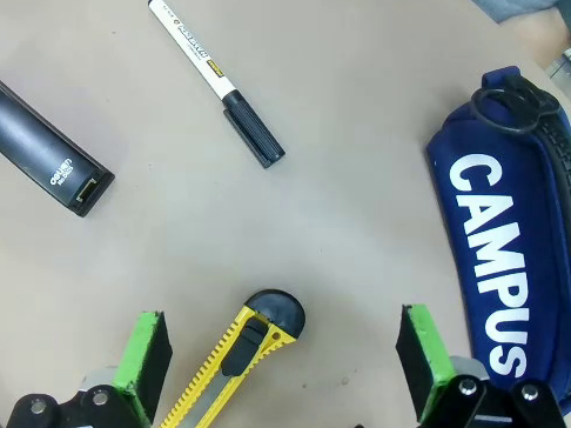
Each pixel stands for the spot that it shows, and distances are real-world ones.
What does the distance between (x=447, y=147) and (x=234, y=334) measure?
0.575ft

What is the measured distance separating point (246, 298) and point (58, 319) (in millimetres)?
116

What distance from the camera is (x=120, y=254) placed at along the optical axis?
0.771 feet

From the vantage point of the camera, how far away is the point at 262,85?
0.260 metres

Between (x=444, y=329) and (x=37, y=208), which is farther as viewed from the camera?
(x=444, y=329)

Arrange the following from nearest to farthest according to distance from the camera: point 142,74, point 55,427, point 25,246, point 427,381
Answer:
point 55,427 < point 427,381 < point 25,246 < point 142,74

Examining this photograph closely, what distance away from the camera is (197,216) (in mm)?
245

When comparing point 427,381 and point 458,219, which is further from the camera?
point 458,219

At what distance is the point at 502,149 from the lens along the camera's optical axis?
226mm

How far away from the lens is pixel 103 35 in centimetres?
24.5

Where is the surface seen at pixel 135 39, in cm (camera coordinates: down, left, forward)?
(-11.4, 9.7, 24.8)

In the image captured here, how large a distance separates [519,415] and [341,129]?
0.696 feet

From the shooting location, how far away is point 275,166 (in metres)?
0.256

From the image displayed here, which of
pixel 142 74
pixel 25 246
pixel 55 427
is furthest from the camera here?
pixel 142 74

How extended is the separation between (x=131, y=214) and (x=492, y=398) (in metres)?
0.211

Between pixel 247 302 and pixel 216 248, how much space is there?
0.119 ft

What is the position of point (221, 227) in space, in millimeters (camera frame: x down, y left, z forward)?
(8, 38, 247)

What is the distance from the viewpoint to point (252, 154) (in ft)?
0.834

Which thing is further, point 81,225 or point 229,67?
point 229,67

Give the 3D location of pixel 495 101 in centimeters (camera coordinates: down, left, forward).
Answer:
(-6.4, -12.2, 21.8)

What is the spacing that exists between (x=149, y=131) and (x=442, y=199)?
19.5 centimetres

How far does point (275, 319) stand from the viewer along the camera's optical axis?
24.0cm

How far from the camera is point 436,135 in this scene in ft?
0.867
